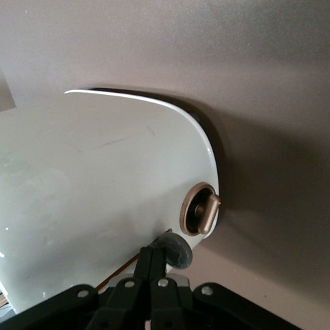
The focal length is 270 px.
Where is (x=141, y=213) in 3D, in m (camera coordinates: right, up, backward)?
(-0.014, -0.028, -0.154)

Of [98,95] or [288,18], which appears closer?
[288,18]

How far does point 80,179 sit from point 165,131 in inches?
2.67

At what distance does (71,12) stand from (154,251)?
0.258m

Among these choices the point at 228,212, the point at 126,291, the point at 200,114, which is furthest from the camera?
the point at 228,212

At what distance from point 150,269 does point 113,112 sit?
0.396 ft

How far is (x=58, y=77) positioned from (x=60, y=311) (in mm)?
321

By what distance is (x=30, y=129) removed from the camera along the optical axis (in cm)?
18.0

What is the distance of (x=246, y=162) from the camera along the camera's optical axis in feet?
0.653

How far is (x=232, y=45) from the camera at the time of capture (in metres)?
0.170

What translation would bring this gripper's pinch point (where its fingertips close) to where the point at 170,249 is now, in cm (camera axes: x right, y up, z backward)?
(0.9, 0.3, -0.1)

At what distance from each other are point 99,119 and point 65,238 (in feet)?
0.298

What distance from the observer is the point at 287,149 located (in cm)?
17.2

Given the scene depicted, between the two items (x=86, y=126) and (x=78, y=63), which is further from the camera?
(x=78, y=63)

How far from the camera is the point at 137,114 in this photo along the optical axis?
19.3 centimetres

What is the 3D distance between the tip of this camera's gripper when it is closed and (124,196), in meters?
0.041

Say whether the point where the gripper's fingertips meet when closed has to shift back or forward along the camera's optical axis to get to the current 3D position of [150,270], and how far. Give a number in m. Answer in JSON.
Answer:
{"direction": "back", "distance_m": 0.030}

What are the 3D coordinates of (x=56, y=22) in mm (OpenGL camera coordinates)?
(-122, 161, -299)

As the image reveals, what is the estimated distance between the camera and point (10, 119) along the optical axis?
203 millimetres

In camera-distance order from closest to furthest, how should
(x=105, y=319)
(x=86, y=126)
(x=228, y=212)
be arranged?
(x=105, y=319) < (x=86, y=126) < (x=228, y=212)

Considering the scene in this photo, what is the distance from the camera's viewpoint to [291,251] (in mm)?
203

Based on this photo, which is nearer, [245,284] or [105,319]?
[105,319]

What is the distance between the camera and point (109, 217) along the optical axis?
140mm

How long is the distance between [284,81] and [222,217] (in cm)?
13.2

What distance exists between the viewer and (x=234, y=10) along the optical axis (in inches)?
6.31

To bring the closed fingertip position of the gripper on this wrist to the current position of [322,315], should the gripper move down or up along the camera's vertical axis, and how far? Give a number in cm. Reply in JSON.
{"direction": "down", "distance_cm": 6.7}

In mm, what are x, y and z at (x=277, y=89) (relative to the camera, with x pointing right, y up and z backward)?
(70, 47, -162)
